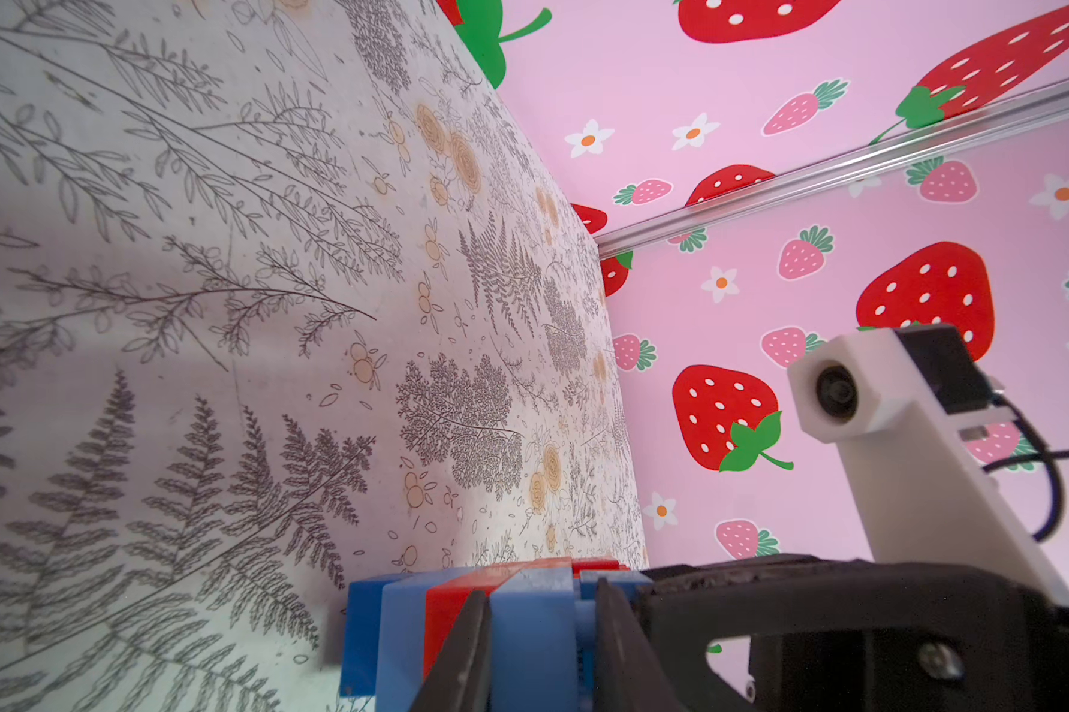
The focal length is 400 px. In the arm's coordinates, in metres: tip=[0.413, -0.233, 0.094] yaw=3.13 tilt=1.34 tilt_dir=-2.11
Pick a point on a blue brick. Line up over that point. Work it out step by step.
Blue brick: pixel (530, 654)
Going straight down, the gripper lands at: (454, 603)
Error right in the image ≈ -0.014 m (measured parallel to the ground, though from here the point appears right of the landing spot)
Error up in the image ≈ -0.009 m
Image right, in the arm's axes = (cos(yaw), sin(yaw)) = (cos(3.13), sin(3.13)) = (-1.000, 0.012)
Image up, in the arm's axes = (-sin(yaw), cos(yaw)) = (-0.012, -1.000)
Move = error right × image right + error up × image up = -0.014 × (-1.000, 0.012) + (-0.009) × (-0.012, -1.000) = (0.014, 0.009) m
Goal = tip + move = (0.413, -0.233) + (0.014, 0.009) = (0.427, -0.224) m
Distance to move = √(0.014² + 0.009²) = 0.017 m
Lined up before the move (within 0.02 m)? 0.017 < 0.02, so yes
